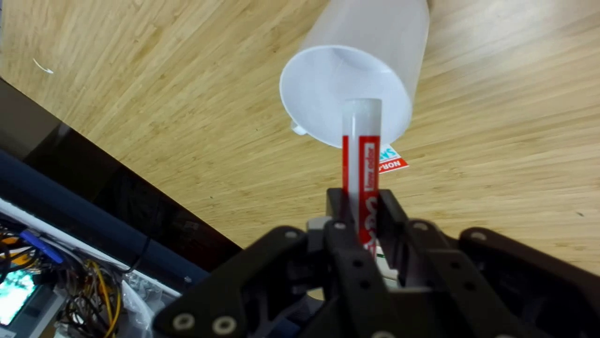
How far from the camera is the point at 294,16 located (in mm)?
245

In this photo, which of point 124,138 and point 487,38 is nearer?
point 487,38

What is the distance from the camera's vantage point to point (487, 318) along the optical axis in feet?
0.25

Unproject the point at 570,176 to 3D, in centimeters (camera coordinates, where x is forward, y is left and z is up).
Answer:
(27.8, -21.8, -0.4)

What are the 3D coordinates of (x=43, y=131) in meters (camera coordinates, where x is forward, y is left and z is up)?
(0.739, 0.550, 0.085)

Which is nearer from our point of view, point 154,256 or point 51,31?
point 51,31

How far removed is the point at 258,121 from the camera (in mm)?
365

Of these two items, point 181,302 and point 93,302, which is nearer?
point 181,302

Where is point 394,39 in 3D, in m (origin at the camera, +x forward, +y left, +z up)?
(0.173, -0.048, 0.066)

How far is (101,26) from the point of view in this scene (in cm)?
33.2

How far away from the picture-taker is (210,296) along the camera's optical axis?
0.295 ft

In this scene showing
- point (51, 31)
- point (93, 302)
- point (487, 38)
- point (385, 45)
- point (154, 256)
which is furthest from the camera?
point (93, 302)

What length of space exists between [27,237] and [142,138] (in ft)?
1.48

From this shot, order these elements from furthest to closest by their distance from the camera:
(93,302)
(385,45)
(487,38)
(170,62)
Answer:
(93,302)
(170,62)
(487,38)
(385,45)

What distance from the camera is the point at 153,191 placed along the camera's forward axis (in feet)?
4.08

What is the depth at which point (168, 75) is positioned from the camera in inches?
13.98

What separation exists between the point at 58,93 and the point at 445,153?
0.51 metres

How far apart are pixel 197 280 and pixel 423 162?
2.190ft

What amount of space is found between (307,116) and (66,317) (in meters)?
0.97

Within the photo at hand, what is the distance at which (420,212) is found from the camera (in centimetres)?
40.1

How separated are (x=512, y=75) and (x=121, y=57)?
35.7cm

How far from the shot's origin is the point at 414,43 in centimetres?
18.6

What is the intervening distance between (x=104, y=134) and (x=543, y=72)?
55.5cm
